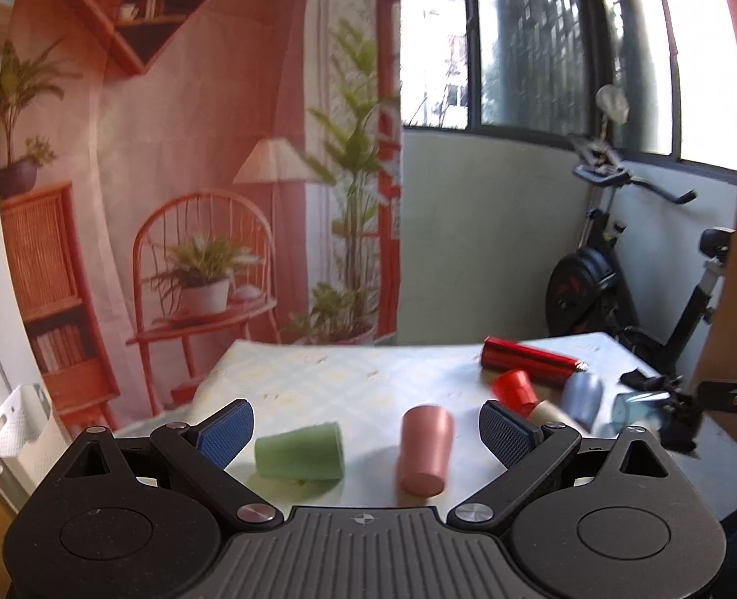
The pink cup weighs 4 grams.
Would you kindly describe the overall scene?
A black two-fingered gripper faces a white table with several cups and other items on it. Behind the table, a printed backdrop showing a chair, a lamp and plants hangs on the left. On the right, there is exercise equipment beneath some windows.
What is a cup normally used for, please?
Holding drinks
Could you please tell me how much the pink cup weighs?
The pink cup weighs 4 grams.
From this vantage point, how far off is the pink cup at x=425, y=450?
about 0.40 m
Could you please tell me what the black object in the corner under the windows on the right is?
It is an exercise bike.
